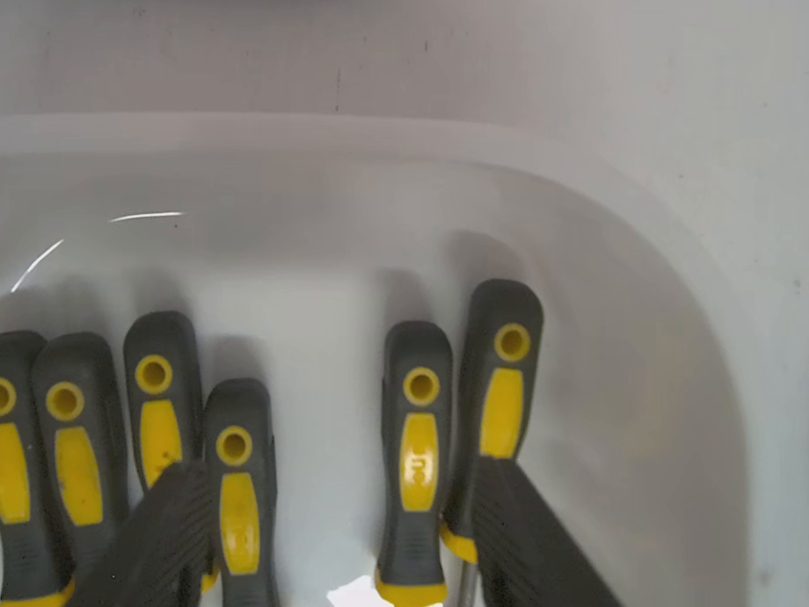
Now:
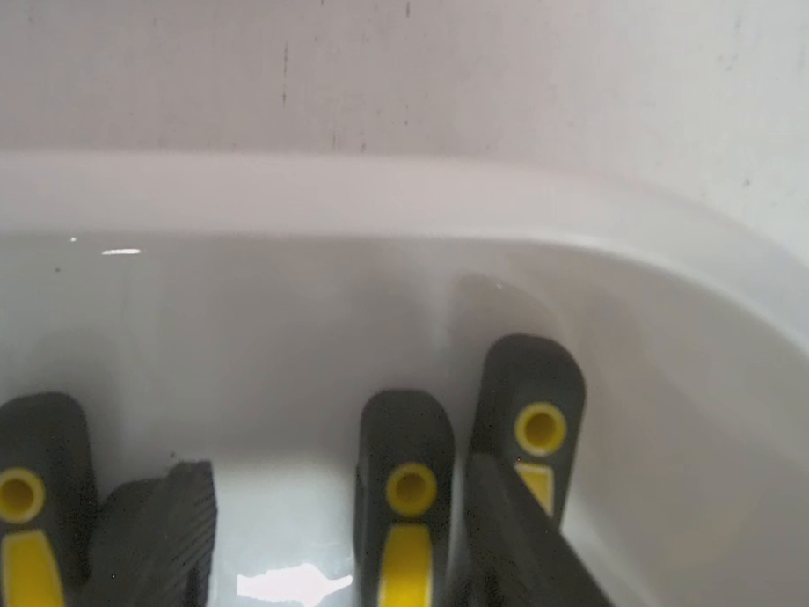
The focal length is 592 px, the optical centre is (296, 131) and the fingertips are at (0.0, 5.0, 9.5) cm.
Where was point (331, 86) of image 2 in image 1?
[370, 98]
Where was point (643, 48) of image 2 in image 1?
[595, 75]
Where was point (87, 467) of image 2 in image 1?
[196, 366]
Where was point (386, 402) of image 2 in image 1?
[403, 326]
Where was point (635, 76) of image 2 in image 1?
[590, 94]
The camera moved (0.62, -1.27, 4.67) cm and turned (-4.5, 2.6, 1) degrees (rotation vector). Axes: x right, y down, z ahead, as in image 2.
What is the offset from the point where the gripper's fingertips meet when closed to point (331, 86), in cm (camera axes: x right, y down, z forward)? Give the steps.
Same point in image 1: (370, 98)
Lens distortion: small
Corrected for the turn = (370, 98) rotated by (4.5, -2.6, -1) degrees = (342, 50)
Parallax in y = 50 − 86 = -36 px
Pixels from centre = 50 − 131 = -81 px
Depth = (focal length × move down − pixels from centre × move ahead) / parallax = (592 × (-1.27) − (-81) × 4.67) / (-36) = (-751.84 − (-378.27)) / (-36) = -373.57 / (-36) = 10.4 cm
Right of the camera = (x − centre x) × depth / focal length = (331 − 296) × 10.4 / 592 = 0.6 cm
Down from the camera = (y − centre y) × depth / focal length = (86 − 131) × 10.4 / 592 = -0.8 cm
Offset = (right, down, depth) − fingertips = (0.6, -0.8, 10.4) − (0.0, 5.0, 9.5) = (0.6, -5.8, 0.9) cm
Between the fingers? no
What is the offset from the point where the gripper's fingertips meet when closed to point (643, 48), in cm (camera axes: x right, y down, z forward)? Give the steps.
Same point in image 1: (595, 75)
Lens distortion: small
Corrected for the turn = (595, 75) rotated by (4.5, -2.6, -1) degrees = (564, 24)
Parallax in x = 564 − 643 = -79 px
Pixels from centre = 564 − 296 = 268 px
Depth = (focal length × move right − pixels from centre × move ahead) / parallax = (592 × 0.62 − 268 × 4.67) / (-79) = (367.04 − 1251.56) / (-79) = -884.52 / (-79) = 11.2 cm
Right of the camera = (x − centre x) × depth / focal length = (643 − 296) × 11.2 / 592 = 6.6 cm
Down from the camera = (y − centre y) × depth / focal length = (48 − 131) × 11.2 / 592 = -1.6 cm
Offset = (right, down, depth) − fingertips = (6.6, -1.6, 11.2) − (0.0, 5.0, 9.5) = (6.6, -6.6, 1.7) cm
Between the fingers? no
